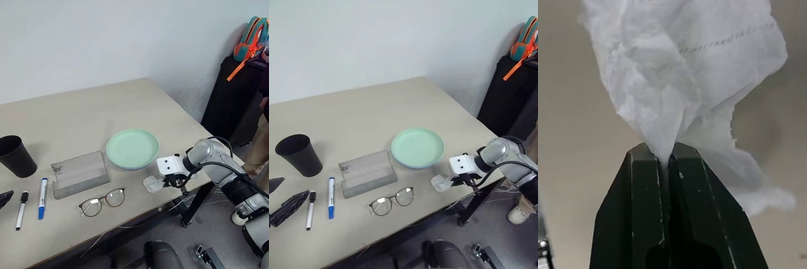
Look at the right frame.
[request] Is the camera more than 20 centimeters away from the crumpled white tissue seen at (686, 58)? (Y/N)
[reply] N
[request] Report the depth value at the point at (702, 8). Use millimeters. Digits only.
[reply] 105
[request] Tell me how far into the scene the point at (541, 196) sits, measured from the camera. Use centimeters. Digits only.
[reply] 11.2
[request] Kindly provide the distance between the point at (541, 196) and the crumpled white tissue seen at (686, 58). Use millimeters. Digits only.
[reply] 69
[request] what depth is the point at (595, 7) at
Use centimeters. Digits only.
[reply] 10.0
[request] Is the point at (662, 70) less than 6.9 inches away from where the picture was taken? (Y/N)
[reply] Y
